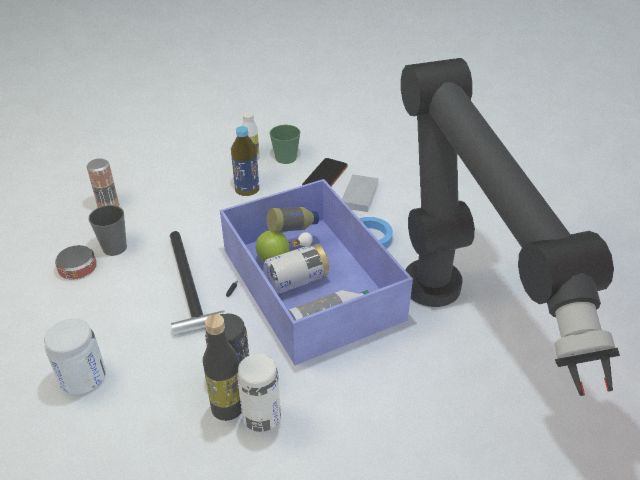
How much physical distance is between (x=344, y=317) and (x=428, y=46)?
4.722ft

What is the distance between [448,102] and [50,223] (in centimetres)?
101.6

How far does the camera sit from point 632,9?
266.2cm

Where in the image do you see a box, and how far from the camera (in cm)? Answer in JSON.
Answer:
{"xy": [360, 192], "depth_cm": 170.2}

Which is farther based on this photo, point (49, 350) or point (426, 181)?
point (426, 181)

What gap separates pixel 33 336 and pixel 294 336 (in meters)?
0.547

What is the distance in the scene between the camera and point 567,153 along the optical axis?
1875mm

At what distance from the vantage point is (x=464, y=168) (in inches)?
71.64

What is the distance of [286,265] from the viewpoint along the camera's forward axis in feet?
4.631

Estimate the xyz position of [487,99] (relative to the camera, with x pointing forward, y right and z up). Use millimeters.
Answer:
(2110, 526, 441)

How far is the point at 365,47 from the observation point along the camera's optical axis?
240.0 cm

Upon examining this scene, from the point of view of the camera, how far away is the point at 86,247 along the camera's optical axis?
1521mm

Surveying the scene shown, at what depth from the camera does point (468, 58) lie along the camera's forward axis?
91.78 inches

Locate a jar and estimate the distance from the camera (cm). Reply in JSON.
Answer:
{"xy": [259, 392], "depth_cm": 111.4}

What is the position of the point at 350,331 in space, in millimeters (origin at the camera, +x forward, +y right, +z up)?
(1325, 60, -181)

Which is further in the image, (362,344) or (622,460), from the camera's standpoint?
(362,344)

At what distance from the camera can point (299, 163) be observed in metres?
1.839

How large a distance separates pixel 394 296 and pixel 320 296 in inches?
7.48

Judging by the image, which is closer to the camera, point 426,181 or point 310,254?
point 426,181
